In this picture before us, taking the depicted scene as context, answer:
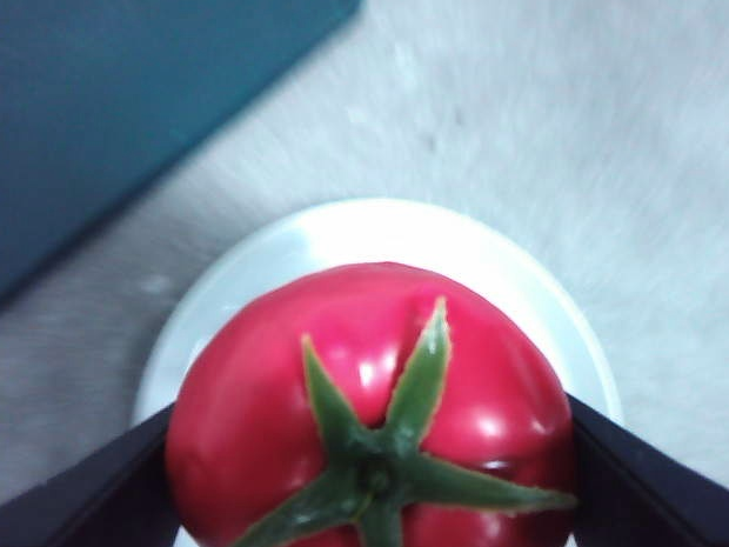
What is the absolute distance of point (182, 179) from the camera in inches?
9.85

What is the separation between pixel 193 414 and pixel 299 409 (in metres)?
0.020

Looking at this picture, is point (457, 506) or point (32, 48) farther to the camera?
point (32, 48)

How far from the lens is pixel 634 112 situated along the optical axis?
302mm

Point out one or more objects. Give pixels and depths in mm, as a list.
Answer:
- tomato (372, 414): 90 mm

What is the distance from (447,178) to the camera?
27.0 centimetres

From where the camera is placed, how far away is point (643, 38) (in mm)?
323

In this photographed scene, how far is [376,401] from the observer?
0.295 ft

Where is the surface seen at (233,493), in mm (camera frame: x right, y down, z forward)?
(-21, 35, 86)

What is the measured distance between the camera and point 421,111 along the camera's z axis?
0.282 m

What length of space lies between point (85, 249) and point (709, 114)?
1.119 ft

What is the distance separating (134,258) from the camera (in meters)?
0.235

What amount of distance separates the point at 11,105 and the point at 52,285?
0.295ft

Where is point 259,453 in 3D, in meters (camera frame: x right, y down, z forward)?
(-0.017, 0.029, 0.086)

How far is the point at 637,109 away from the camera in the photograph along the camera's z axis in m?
0.303

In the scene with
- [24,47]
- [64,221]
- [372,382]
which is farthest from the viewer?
[24,47]

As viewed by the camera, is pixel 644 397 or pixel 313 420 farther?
pixel 644 397
